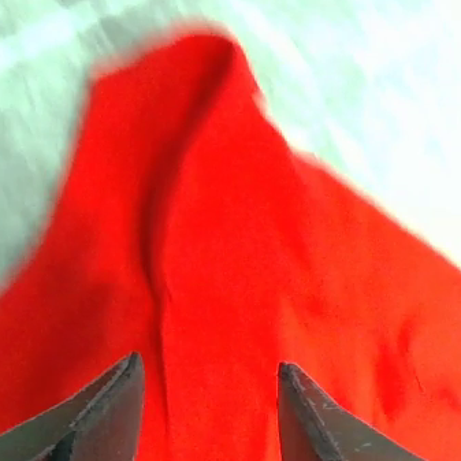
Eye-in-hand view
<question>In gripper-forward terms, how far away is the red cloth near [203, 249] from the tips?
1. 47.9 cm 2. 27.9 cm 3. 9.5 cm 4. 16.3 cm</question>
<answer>3. 9.5 cm</answer>
